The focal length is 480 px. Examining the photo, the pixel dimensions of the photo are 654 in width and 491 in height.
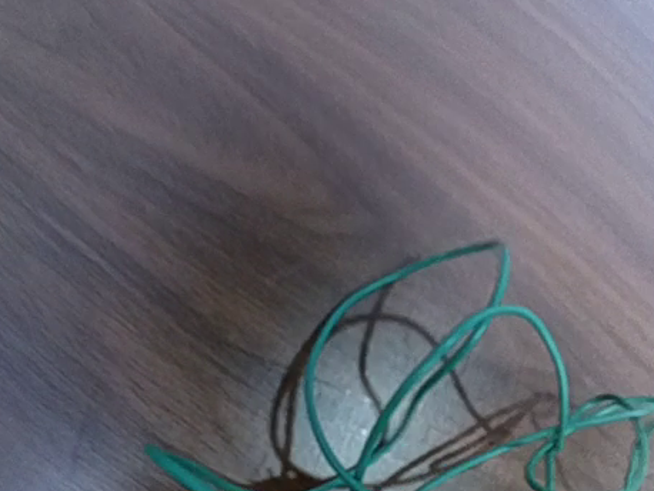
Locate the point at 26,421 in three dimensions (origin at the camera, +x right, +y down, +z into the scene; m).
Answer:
(-0.071, 0.040, 0.093)

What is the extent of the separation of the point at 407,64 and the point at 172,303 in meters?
0.106

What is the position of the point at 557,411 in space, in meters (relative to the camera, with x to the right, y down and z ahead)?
(0.070, 0.050, 0.128)

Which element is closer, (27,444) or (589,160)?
(27,444)

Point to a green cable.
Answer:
(544, 444)

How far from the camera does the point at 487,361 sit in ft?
0.418

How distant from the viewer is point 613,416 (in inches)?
5.15

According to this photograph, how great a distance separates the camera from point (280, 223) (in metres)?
0.124

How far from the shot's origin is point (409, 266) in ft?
0.425

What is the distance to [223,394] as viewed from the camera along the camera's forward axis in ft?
0.353

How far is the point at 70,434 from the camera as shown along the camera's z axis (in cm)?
9.5

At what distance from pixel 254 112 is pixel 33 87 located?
6.7 cm

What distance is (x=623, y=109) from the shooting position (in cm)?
18.1

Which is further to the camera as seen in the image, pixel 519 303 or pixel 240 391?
pixel 519 303

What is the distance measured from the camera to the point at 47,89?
0.388 ft

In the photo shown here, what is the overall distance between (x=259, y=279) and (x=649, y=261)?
14.7cm

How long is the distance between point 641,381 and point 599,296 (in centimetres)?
3.7

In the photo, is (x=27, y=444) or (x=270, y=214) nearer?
(x=27, y=444)
